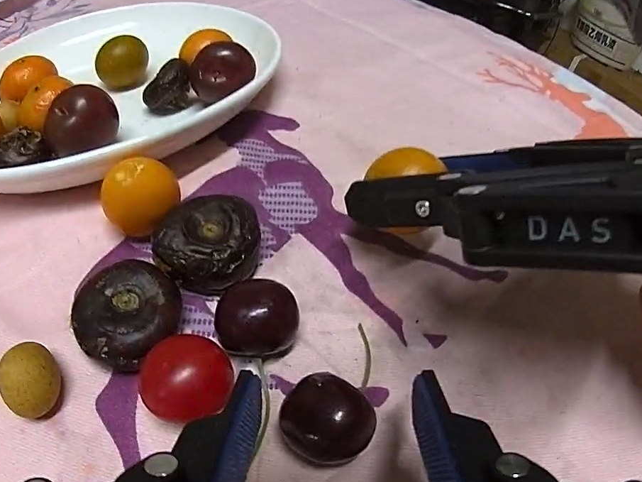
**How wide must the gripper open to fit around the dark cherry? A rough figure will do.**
I'd say 1 inch.

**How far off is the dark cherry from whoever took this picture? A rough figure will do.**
5 inches from the camera.

